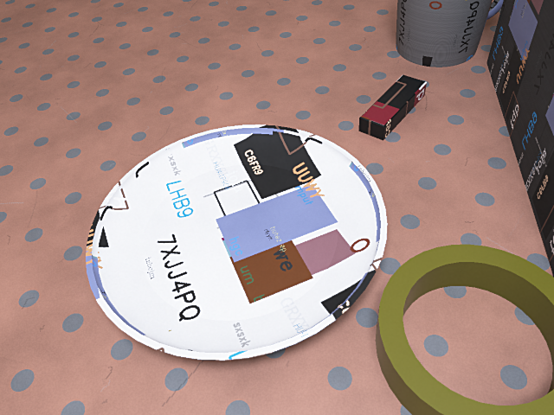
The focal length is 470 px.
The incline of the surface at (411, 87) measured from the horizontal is 0 deg.
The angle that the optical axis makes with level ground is 48 deg.
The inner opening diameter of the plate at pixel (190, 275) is 182 millimetres.
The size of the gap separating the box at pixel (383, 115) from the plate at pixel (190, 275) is 39 millimetres.
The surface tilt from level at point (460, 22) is 88 deg.
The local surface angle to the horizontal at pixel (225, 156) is 19 deg.
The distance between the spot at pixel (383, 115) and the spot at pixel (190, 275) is 189 millimetres.
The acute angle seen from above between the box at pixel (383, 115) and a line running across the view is 52 deg.
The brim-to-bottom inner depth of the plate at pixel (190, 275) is 14 millimetres.
